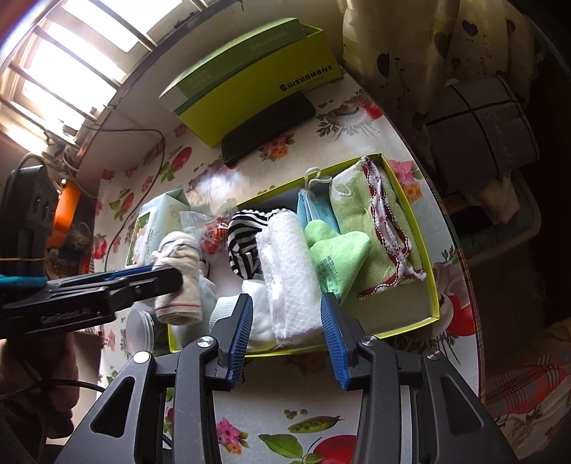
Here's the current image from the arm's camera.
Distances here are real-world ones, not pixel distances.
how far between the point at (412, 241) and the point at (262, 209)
approximately 14.8 cm
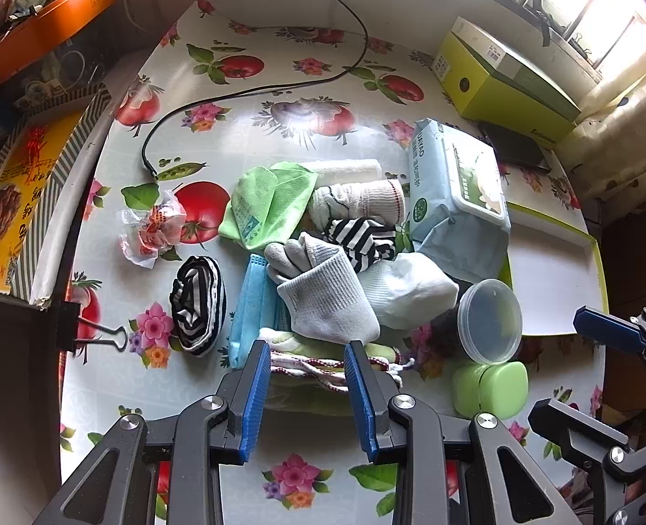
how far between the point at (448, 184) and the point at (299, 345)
approximately 18.5 cm
